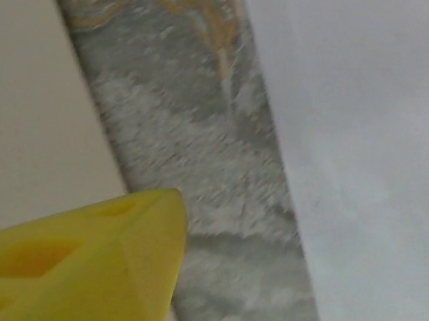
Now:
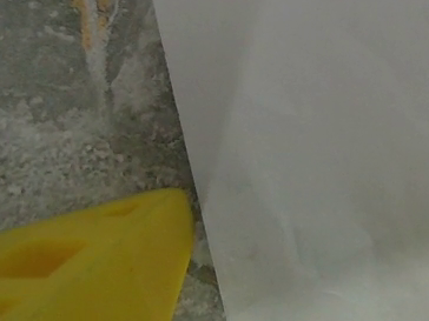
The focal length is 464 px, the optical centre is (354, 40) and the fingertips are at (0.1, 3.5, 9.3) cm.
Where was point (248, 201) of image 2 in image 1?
[313, 170]
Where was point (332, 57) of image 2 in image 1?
[360, 81]
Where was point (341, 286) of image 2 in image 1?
[371, 225]
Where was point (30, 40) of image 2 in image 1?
[192, 75]
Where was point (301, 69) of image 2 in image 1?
[341, 90]
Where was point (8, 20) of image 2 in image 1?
[181, 64]
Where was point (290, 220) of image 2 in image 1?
[338, 182]
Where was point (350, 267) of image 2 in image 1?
[377, 213]
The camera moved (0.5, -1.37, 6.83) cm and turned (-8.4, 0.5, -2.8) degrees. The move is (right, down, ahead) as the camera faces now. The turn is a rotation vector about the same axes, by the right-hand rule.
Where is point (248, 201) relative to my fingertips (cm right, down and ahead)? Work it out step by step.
Same point in image 1: (313, 170)
Lens distortion: small
Corrected for the turn = (313, 170) rotated by (8.4, -0.5, 2.8) degrees = (306, 97)
Disparity in y = 97 - 201 = -104 px
Pixels from centre = 97 - 40 = 57 px
Depth = (focal length × move down - pixels from centre × move ahead) / disparity = (464 × (-1.37) - 57 × 6.83) / (-104) = (-635.68 - 389.31) / (-104) = -1024.99 / (-104) = 9.9 cm
Right of the camera = (x - centre x) × depth / focal length = (248 - 354) × 9.9 / 464 = -2.3 cm
Down from the camera = (y - centre y) × depth / focal length = (201 - 40) × 9.9 / 464 = 3.4 cm
From the fingertips = (right, down, depth) - fingertips = (-2.3, 3.4, 9.9) - (0.1, 3.5, 9.3) = (-2.4, -0.1, 0.6) cm
Would the fingertips close on that exact spot? maybe
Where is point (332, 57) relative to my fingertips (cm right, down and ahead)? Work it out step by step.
Same point in image 1: (360, 81)
Lens distortion: small
Corrected for the turn = (360, 81) rotated by (8.4, -0.5, 2.8) degrees = (356, 13)
Disparity in y = 13 - 57 = -44 px
Pixels from centre = 13 - 40 = -27 px
Depth = (focal length × move down - pixels from centre × move ahead) / disparity = (464 × (-1.37) - (-27) × 6.83) / (-44) = (-635.68 - (-184.41)) / (-44) = -451.27 / (-44) = 10.3 cm
Right of the camera = (x - centre x) × depth / focal length = (332 - 354) × 10.3 / 464 = -0.5 cm
Down from the camera = (y - centre y) × depth / focal length = (57 - 40) × 10.3 / 464 = 0.4 cm
From the fingertips = (right, down, depth) - fingertips = (-0.5, 0.4, 10.3) - (0.1, 3.5, 9.3) = (-0.6, -3.1, 1.0) cm
Would the fingertips close on that exact spot? no
